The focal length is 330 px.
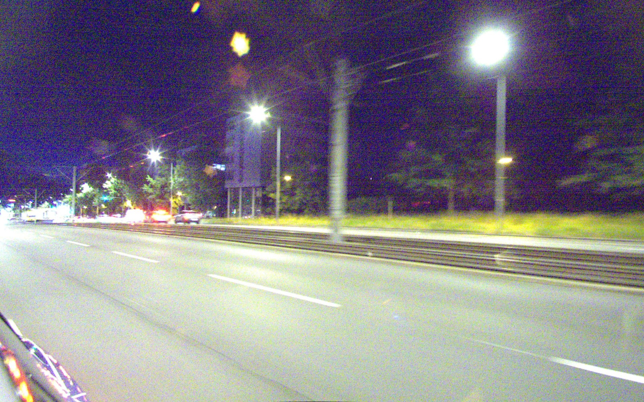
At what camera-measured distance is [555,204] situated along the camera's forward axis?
41.0 m

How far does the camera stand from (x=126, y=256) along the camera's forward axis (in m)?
9.90

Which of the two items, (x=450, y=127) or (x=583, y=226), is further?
(x=450, y=127)

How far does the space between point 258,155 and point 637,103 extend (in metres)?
49.6

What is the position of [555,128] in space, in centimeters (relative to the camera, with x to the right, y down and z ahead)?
(4530, -1316, 6366)

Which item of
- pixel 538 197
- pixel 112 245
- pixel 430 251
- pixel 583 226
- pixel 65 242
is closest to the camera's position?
pixel 430 251

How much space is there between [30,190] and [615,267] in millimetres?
95867

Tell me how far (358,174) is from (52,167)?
183ft

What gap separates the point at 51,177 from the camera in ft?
132

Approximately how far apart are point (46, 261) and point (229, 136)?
62512 millimetres

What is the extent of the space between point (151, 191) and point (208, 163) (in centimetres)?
1806

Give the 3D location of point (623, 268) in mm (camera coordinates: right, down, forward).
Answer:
(6855, 1486, 7487)

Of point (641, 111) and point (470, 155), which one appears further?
point (470, 155)

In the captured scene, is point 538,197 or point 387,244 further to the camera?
point 538,197

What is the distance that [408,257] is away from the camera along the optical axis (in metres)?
9.93

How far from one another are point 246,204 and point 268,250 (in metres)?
55.5

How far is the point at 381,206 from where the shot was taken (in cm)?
4439

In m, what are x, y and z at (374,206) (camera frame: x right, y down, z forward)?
(7.65, 0.89, 44.33)

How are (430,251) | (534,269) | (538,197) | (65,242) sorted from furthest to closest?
(538,197), (65,242), (430,251), (534,269)

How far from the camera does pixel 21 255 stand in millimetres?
10582

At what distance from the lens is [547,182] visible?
42190mm

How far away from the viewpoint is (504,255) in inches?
402

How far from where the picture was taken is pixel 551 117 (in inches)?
2501
